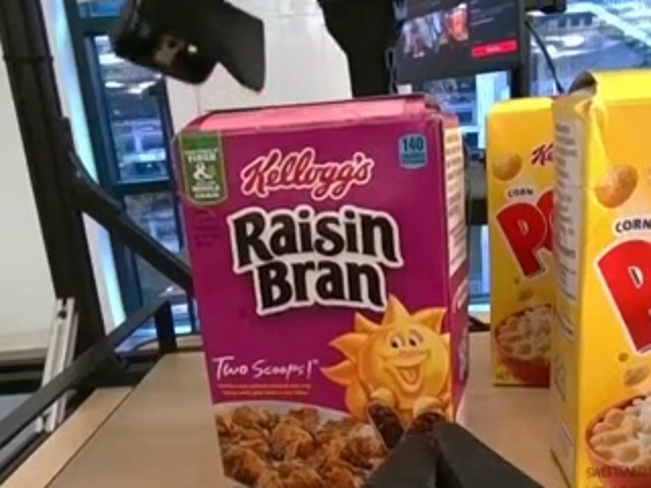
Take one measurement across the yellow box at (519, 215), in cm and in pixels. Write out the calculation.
Actual size ≈ 12.3 cm
Opposite edges: (519, 100), (519, 383)
Size in pixels = 383 − 100 = 283 px
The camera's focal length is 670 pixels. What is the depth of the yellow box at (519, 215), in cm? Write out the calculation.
Depth = focal length × actual size ÷ size in pixels = 670 × 12.3 ÷ 283 = 29.1 cm
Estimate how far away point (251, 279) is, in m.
0.185
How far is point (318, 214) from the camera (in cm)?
17.6
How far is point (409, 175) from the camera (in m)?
0.169
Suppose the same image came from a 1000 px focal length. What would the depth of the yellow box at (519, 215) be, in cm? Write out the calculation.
Depth = focal length × actual size ÷ size in pixels = 1000 × 12.3 ÷ 283 = 43.5 cm
